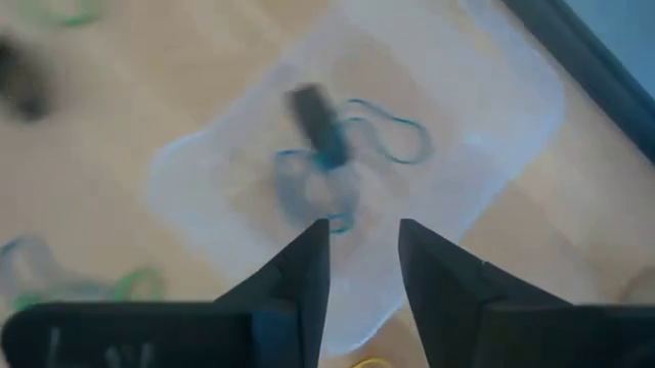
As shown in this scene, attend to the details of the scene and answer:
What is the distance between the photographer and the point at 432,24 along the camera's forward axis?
0.260m

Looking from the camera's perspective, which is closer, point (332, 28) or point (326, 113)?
point (326, 113)

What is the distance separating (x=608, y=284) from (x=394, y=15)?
0.282m

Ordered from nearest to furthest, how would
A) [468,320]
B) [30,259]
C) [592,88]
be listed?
[468,320]
[30,259]
[592,88]

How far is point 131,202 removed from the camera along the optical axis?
23.1 centimetres

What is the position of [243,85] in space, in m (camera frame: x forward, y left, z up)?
(0.242, 0.059, 0.071)

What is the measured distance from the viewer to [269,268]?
7.0 cm

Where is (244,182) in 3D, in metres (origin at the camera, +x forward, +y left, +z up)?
(0.240, 0.058, 0.000)

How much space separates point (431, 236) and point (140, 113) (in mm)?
222

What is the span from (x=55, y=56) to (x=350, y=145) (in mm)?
214

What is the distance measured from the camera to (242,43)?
0.243 metres

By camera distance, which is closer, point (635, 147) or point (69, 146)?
point (69, 146)

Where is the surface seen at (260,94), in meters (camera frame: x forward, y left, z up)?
(0.243, 0.047, 0.064)

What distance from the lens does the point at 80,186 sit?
227 mm

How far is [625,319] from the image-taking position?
35 mm

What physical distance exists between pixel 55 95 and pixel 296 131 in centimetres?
16.6

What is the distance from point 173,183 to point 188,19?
0.389 feet

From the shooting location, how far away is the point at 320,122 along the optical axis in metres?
0.229

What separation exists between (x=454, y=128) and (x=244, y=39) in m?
0.173

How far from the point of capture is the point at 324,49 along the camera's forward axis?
0.249m

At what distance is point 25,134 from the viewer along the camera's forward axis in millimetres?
223

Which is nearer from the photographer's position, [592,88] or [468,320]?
[468,320]

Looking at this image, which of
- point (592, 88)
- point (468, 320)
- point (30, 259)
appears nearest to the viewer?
point (468, 320)
